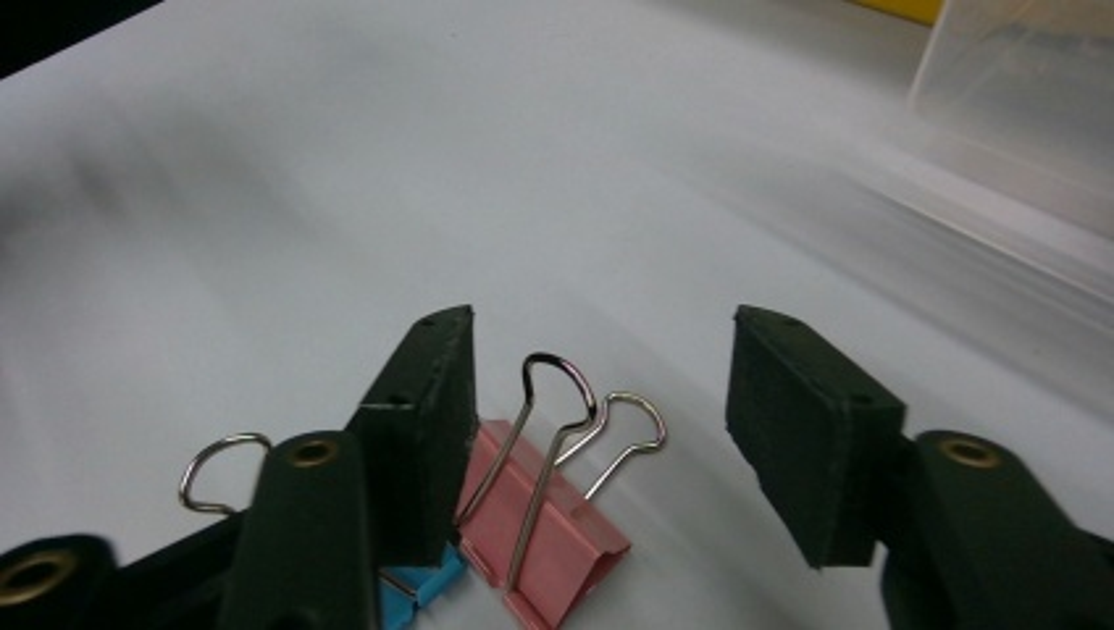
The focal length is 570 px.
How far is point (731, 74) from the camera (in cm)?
20.4
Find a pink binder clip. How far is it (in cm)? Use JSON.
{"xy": [542, 544], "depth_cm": 11.0}
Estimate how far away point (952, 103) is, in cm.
17.8
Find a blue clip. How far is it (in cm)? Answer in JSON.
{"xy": [411, 584], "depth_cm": 12.0}
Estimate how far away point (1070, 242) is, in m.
0.14
